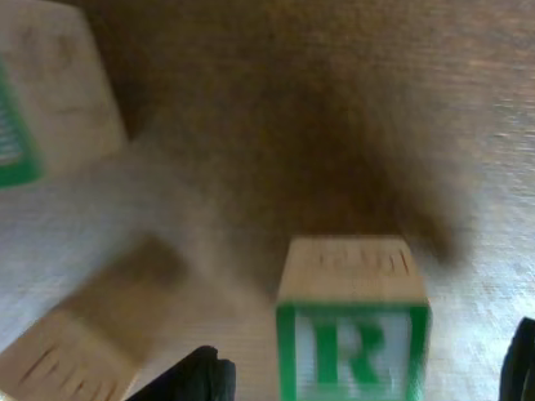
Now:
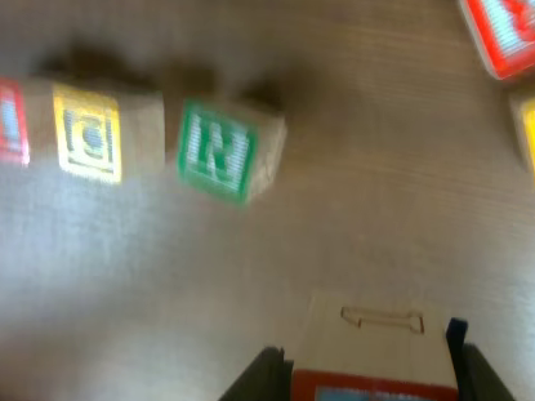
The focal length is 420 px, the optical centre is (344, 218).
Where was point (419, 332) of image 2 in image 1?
moved
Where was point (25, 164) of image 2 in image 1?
out of view
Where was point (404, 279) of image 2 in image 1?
out of view
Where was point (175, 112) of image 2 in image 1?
out of view
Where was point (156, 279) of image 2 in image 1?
out of view
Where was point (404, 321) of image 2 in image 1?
moved
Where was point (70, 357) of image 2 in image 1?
out of view
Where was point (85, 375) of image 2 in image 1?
out of view
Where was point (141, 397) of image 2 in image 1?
out of view
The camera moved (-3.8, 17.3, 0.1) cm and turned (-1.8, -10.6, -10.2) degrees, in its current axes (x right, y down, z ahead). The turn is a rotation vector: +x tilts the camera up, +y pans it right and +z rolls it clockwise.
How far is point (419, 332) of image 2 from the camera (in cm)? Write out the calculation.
In image 1: it moved, so can't triangulate
Depth ≈ 8.8 cm
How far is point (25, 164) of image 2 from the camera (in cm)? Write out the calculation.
In image 1: out of view, so can't triangulate
Depth ≈ 21.7 cm
